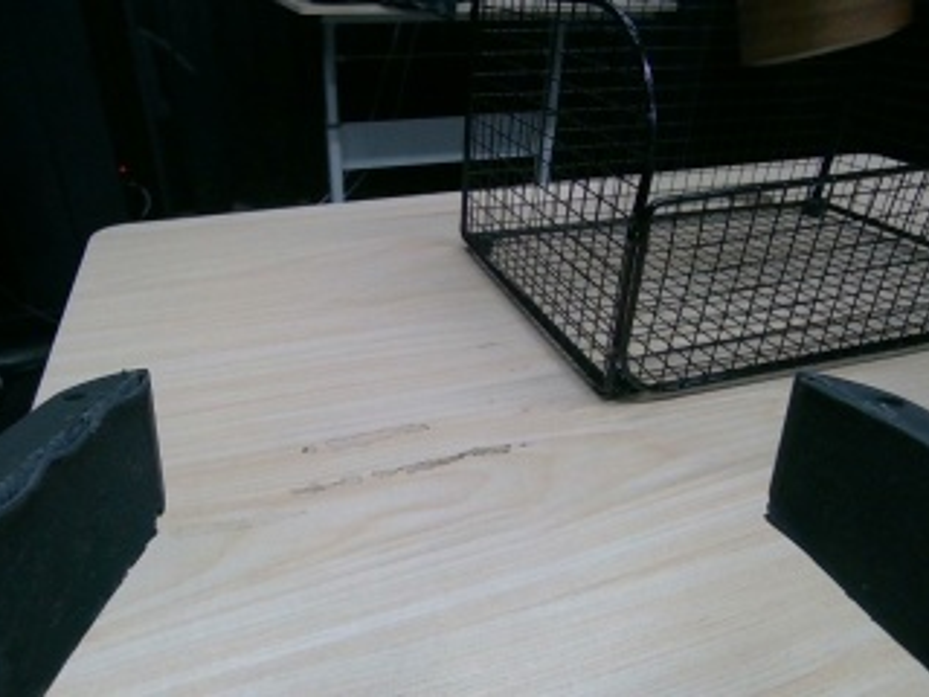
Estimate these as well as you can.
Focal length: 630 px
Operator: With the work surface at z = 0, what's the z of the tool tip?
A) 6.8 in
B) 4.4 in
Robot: B
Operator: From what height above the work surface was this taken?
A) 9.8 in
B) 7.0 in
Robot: B
